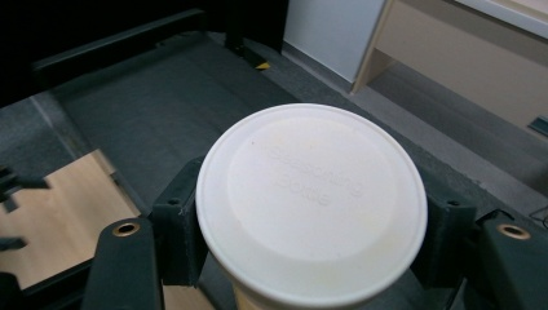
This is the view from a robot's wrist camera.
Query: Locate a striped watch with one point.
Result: no striped watch in view
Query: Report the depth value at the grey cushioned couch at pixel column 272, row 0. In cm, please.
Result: not visible
Query: Which of the spot at column 522, row 195 and the white lid at pixel column 312, row 198 is at the greater distance from the camera?
Result: the spot at column 522, row 195
